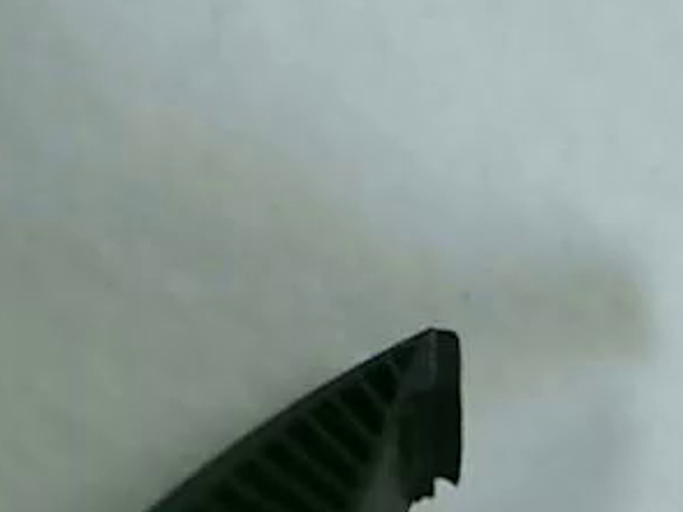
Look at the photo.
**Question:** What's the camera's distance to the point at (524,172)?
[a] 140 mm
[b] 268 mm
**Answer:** a

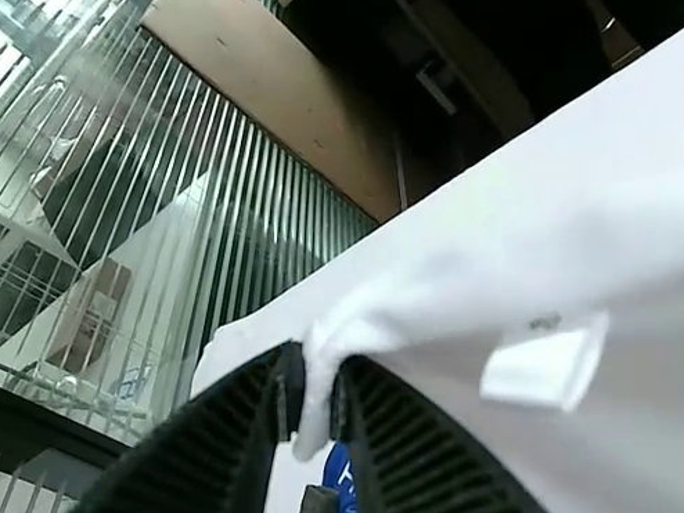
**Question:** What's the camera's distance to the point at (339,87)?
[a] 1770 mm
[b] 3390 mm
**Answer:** a

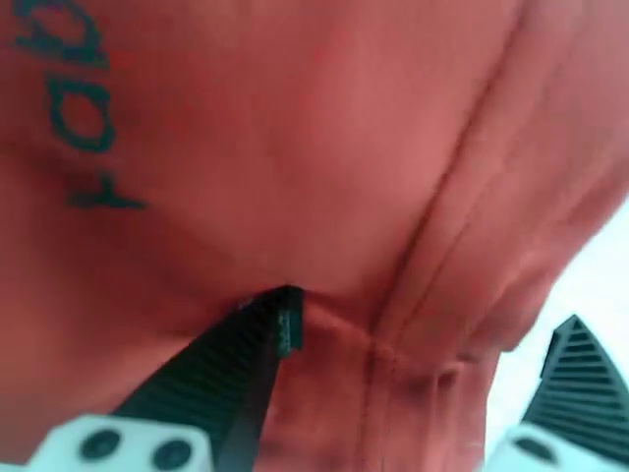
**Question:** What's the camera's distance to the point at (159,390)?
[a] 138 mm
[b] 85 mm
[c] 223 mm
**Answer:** b

